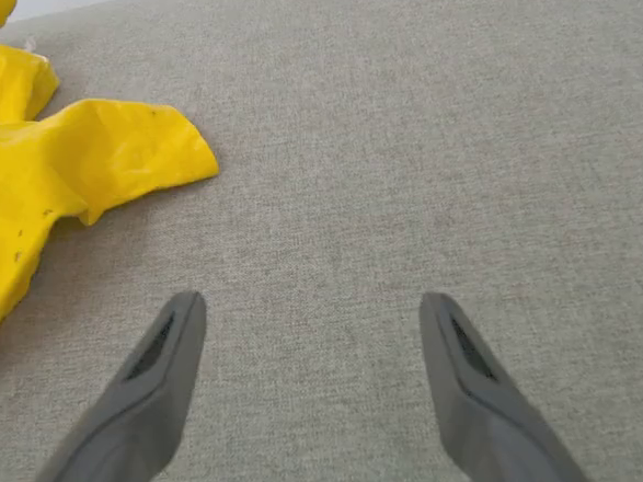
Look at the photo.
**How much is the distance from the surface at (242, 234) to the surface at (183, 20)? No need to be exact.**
Roughly 20 cm.

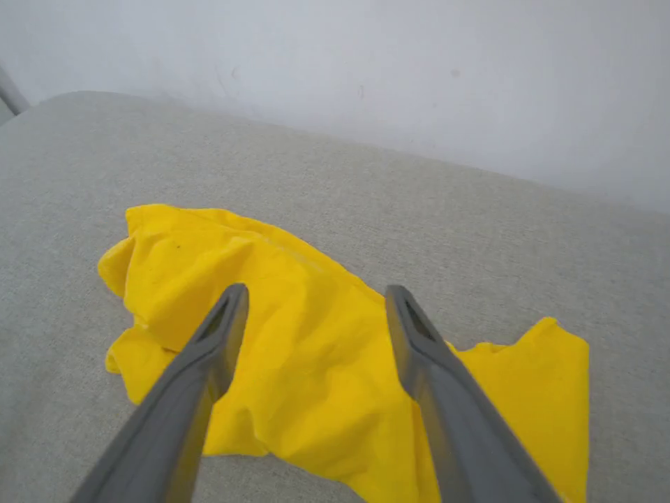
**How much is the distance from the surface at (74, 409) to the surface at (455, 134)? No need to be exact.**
Roughly 52 cm.

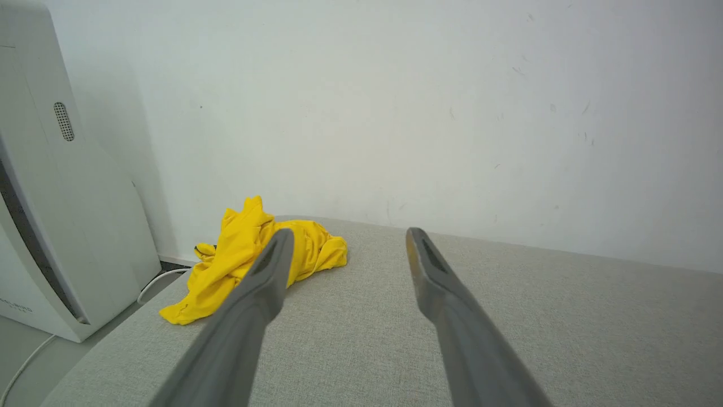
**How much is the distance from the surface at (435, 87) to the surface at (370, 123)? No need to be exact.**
Roughly 16 cm.

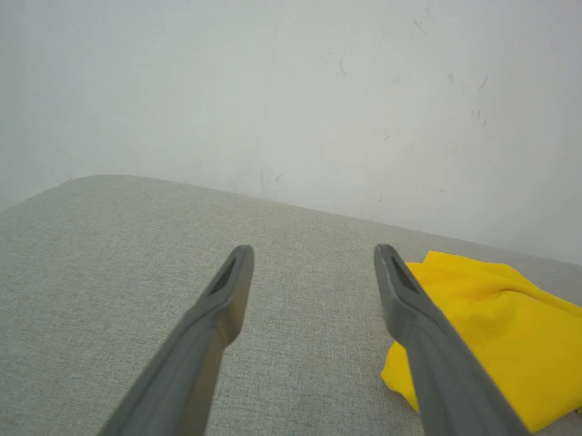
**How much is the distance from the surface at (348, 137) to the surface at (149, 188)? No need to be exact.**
Roughly 36 cm.

